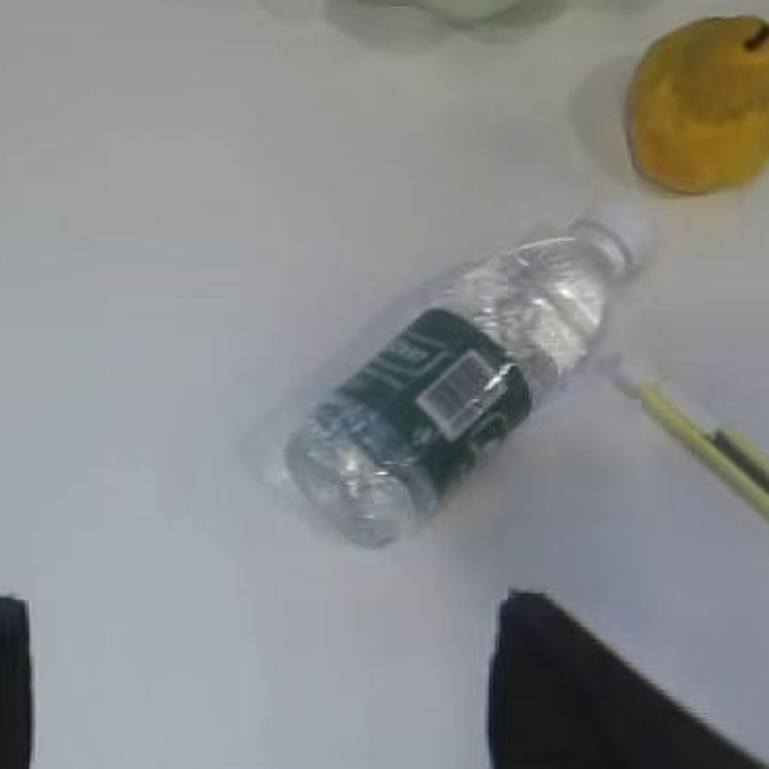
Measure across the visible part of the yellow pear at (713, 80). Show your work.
True span ≈ 7.2 cm
Opposite edges: (713, 19), (713, 191)
Span in pixels = 191 - 19 = 172 px
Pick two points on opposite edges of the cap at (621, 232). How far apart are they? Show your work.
True span ≈ 3.0 cm
Opposite edges: (596, 207), (646, 257)
Span in pixels = sqrt((646 - 596)^2 + (257 - 207)^2) = 71 px
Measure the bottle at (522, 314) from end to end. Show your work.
True span ≈ 18.3 cm
Opposite edges: (321, 513), (633, 205)
Span in pixels = sqrt((633 - 321)^2 + (513 - 205)^2) = 438 px
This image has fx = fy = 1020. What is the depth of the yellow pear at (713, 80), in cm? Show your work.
Depth = focal length * true span / span in pixels = 1020 * 7.2 / 172 = 42.7 cm
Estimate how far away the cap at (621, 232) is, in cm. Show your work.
Depth = focal length * true span / span in pixels = 1020 * 3.0 / 71 = 43.1 cm
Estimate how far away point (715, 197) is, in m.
0.474
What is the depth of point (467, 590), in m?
0.410
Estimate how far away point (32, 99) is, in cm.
51.8
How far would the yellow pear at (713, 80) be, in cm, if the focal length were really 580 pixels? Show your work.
Depth = focal length * true span / span in pixels = 580 * 7.2 / 172 = 24.3 cm
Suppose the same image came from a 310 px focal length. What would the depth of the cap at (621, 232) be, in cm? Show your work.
Depth = focal length * true span / span in pixels = 310 * 3.0 / 71 = 13.1 cm
